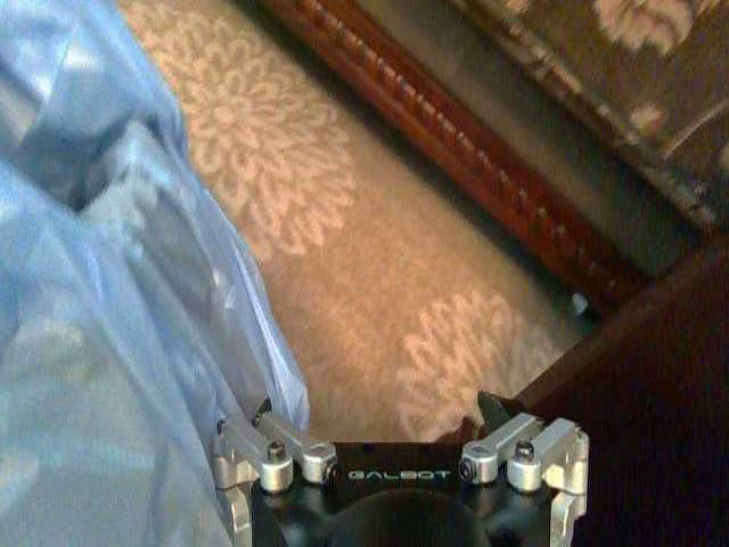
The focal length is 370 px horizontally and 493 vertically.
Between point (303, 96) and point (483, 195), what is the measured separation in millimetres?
350

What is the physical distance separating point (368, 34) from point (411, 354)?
386 mm

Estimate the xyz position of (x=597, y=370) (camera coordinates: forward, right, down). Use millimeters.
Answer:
(293, 183, 53)

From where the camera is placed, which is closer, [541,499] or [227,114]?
[541,499]

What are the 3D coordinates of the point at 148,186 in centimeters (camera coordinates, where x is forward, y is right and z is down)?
(14.7, -8.7, -2.9)

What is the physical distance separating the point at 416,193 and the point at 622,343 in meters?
0.46

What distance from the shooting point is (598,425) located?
1.017 feet

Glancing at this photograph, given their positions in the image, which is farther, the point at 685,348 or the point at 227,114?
the point at 227,114

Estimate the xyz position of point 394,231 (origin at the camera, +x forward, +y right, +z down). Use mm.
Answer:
(624, 46, -63)

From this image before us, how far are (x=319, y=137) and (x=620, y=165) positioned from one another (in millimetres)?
471

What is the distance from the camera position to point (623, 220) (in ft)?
1.88

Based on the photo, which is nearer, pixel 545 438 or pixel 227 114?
pixel 545 438

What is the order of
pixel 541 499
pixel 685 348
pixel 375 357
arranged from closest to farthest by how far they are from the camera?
pixel 541 499, pixel 685 348, pixel 375 357

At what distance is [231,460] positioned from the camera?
0.471ft

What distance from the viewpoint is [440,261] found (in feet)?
2.11

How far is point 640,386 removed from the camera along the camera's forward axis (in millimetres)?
282

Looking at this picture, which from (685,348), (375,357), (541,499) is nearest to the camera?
(541,499)

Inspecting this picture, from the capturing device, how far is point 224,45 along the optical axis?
2.152ft

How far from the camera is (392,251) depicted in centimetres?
60.1

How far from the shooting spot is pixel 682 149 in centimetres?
43.2

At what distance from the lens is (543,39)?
43.5 centimetres

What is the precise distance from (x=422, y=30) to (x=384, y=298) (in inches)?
12.26

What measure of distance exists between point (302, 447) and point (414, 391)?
368mm
